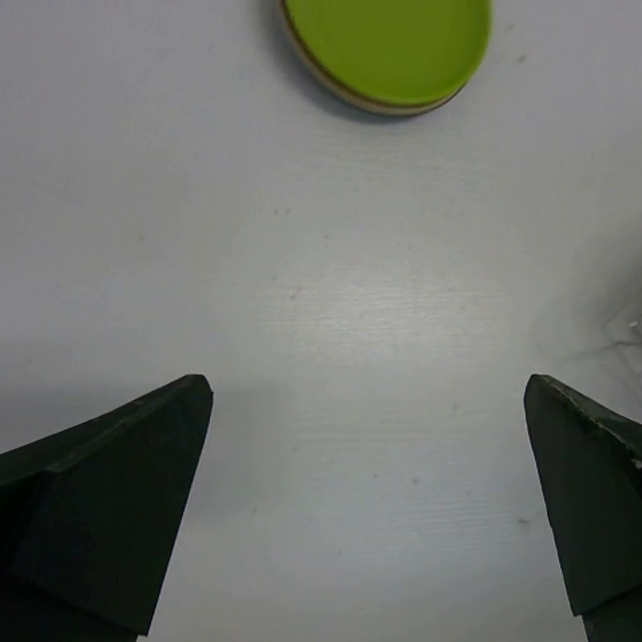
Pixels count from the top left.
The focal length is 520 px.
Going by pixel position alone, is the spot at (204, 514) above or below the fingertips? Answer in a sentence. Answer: The spot at (204, 514) appears below the fingertips in the image.
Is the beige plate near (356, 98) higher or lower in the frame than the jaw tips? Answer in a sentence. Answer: In the frame, the beige plate near (356, 98) appears higher than the jaw tips.
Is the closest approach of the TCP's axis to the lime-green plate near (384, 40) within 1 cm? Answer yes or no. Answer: No
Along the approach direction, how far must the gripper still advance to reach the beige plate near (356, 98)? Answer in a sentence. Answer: It's 25 cm.
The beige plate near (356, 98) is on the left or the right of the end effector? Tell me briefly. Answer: Looks like left.
